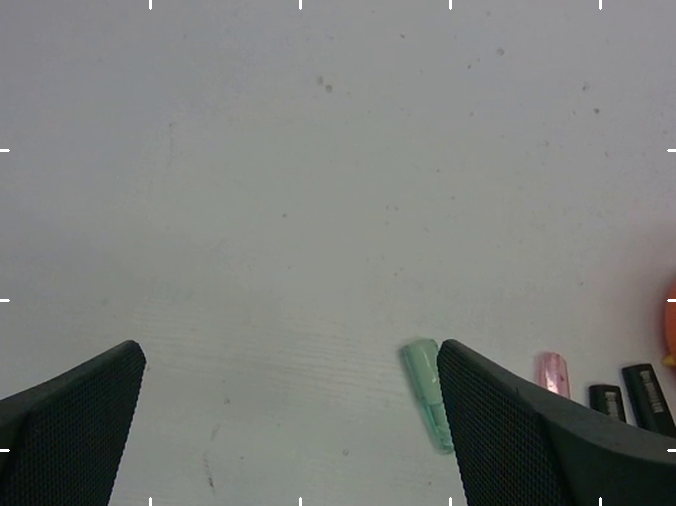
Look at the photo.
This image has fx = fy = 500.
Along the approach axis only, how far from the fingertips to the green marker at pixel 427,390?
Approximately 10.9 centimetres.
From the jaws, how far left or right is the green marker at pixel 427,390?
Right by 9.4 centimetres.
